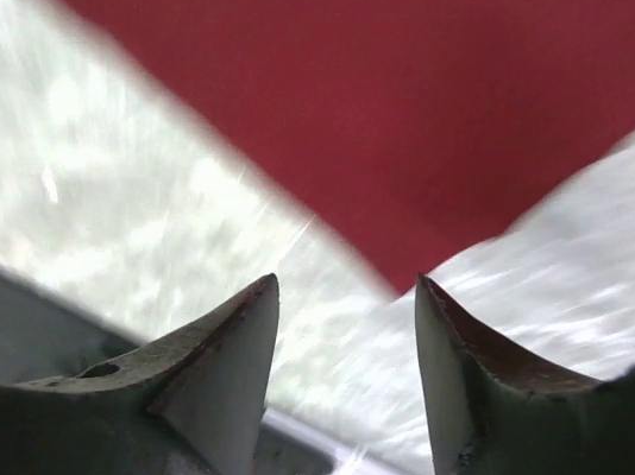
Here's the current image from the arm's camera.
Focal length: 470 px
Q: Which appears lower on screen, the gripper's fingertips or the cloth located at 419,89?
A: the gripper's fingertips
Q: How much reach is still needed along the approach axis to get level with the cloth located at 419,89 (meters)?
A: about 0.099m
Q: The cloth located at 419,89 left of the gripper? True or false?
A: false
